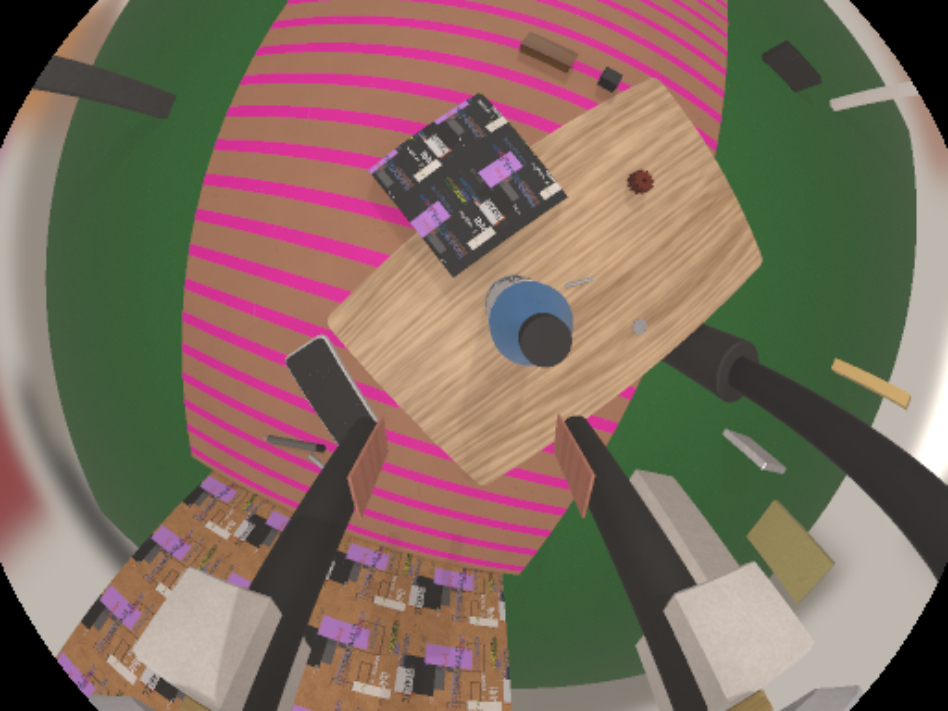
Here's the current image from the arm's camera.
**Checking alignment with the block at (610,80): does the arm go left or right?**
right

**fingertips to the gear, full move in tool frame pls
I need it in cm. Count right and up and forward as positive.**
17.6, 16.4, 19.6

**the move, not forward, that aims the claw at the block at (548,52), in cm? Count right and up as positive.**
8.5, 31.6

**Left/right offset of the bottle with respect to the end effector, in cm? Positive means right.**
3.8

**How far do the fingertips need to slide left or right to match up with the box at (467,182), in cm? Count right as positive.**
-0.2

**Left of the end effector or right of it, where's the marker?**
left

